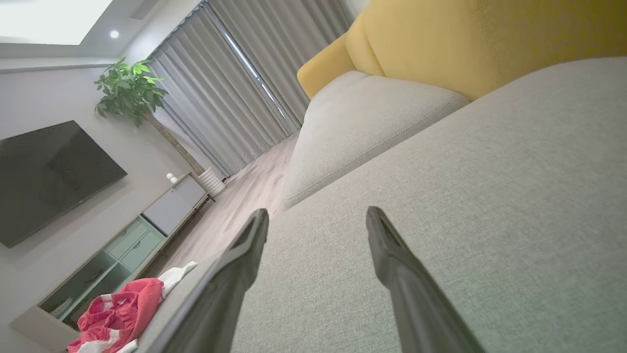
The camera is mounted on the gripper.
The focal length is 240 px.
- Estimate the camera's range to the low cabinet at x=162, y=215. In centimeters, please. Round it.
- I'd say 238 centimeters.
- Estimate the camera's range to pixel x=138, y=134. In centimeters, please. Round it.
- I'd say 305 centimeters.
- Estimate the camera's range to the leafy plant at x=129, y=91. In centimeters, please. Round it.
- I'd say 270 centimeters.
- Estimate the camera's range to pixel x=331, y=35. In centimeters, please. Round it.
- I'd say 317 centimeters.
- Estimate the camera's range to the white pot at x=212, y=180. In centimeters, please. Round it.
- I'd say 338 centimeters.
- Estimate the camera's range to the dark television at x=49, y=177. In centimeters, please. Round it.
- I'd say 193 centimeters.
